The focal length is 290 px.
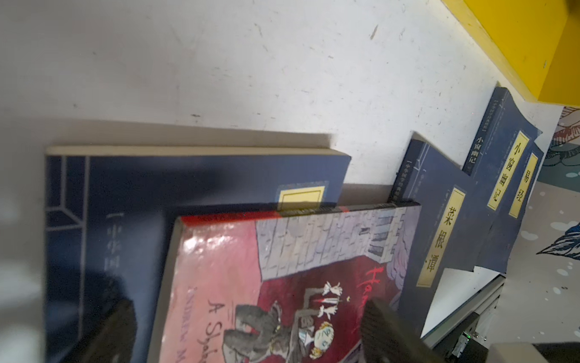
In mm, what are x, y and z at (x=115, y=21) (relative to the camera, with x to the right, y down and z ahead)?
(-51, -44, 73)

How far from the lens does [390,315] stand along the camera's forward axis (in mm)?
92

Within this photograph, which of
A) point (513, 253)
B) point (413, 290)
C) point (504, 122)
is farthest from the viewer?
point (513, 253)

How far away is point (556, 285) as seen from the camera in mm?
707

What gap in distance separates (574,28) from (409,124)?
329 mm

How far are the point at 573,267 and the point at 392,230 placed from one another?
0.691 meters

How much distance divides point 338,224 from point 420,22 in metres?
0.130

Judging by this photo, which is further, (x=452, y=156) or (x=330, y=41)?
(x=452, y=156)

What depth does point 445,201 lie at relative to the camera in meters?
0.283

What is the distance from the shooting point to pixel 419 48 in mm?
195

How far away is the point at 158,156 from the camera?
0.286ft

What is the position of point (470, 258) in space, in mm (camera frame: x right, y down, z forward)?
(216, 85, 404)

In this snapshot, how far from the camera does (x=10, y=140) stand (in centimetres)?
6.6

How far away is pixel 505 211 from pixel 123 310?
0.496 m

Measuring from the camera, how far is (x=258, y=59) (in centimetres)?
11.2

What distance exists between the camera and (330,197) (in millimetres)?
158

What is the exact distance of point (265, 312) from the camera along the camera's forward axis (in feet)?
0.463

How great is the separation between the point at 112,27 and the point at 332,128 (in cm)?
11.4

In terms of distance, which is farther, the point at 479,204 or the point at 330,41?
the point at 479,204

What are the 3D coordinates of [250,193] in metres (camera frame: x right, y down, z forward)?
(-0.017, 0.004, 0.119)

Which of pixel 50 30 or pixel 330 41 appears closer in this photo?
pixel 50 30

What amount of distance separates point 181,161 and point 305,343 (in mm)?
128

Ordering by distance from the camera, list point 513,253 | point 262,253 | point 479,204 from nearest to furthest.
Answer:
point 262,253 → point 479,204 → point 513,253
